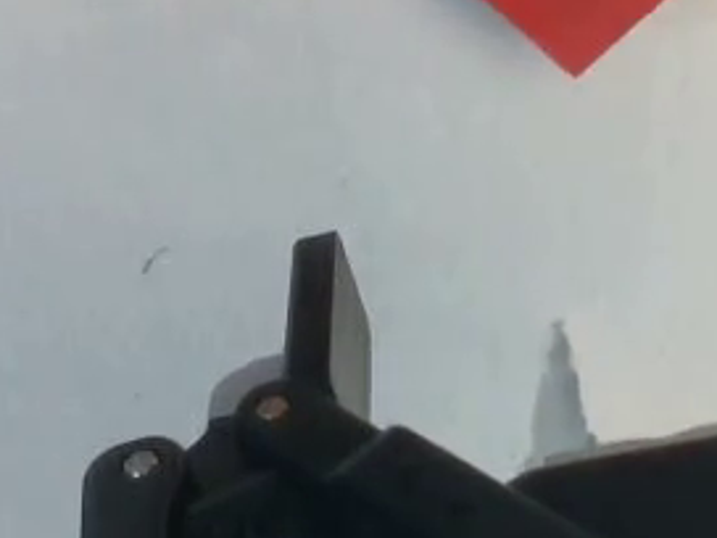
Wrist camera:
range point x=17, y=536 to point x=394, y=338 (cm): 20.3
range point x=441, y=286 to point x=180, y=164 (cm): 10.7
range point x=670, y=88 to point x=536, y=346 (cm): 12.0
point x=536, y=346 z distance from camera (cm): 61.7
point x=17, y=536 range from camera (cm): 70.0
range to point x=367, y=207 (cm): 58.3
